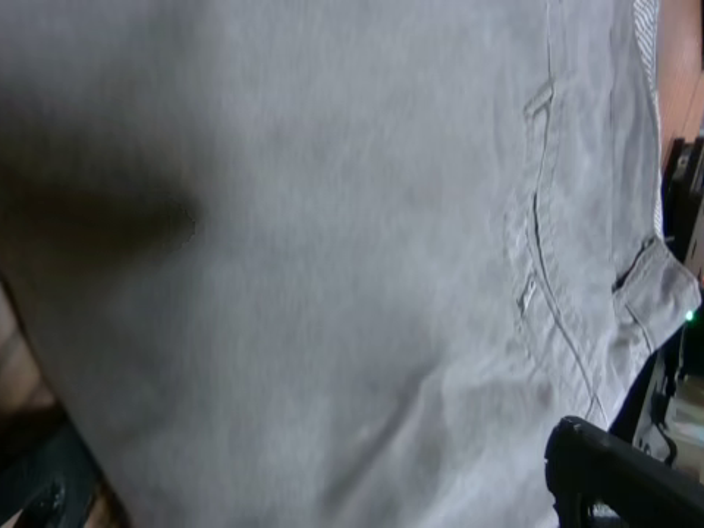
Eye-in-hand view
please estimate depth for the spot at column 678, row 336
Give it in mm.
=> 315
please estimate depth for the spot at column 159, row 35
Give it in mm.
=> 85
please estimate depth for the spot at column 126, row 72
Give it in mm.
=> 82
please estimate depth for the spot at column 159, row 119
Give it in mm.
=> 86
please estimate depth for the spot at column 2, row 395
Give it in mm.
=> 83
please estimate depth for the spot at column 131, row 251
Give it in mm.
=> 88
how far apart the spot at column 2, row 395 and the spot at column 126, row 72
Give it in mm.
=> 63
What's the range from the camera to the spot at column 11, row 415? Give it in mm.
=> 84
